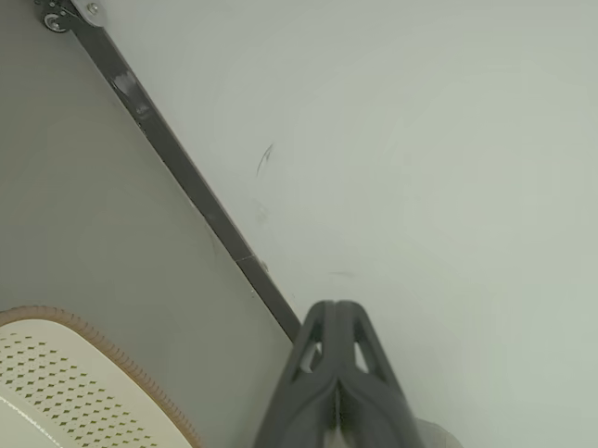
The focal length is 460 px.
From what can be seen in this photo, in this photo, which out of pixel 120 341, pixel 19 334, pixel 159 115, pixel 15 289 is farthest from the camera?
pixel 159 115

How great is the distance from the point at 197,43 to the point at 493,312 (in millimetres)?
715

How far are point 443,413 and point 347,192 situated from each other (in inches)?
24.20

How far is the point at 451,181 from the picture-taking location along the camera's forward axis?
75.4 cm

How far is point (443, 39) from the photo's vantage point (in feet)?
2.141

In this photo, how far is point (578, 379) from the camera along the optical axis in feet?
2.913

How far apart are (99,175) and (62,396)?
357 mm

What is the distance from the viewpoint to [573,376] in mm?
889

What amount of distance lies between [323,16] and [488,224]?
43.2 cm

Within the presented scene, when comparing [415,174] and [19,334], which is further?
[415,174]

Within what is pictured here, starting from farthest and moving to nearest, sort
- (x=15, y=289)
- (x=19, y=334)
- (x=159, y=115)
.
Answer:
(x=159, y=115), (x=15, y=289), (x=19, y=334)

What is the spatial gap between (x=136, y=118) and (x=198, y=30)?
198mm

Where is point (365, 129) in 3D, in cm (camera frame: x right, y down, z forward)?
(10.8, -15.4, 74.7)

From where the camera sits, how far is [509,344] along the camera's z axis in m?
0.891

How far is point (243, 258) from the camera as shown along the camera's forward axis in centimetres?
94.1

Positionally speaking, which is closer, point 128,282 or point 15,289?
point 15,289

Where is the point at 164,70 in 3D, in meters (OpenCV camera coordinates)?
(-0.219, -0.250, 0.782)

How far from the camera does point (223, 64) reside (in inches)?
29.60

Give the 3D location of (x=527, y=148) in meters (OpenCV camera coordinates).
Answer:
(0.357, -0.120, 0.695)

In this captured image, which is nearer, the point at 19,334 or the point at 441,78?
the point at 19,334

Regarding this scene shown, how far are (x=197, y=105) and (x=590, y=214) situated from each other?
2.233ft

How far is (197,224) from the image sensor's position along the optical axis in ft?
2.948

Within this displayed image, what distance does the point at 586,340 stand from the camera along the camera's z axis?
837 millimetres
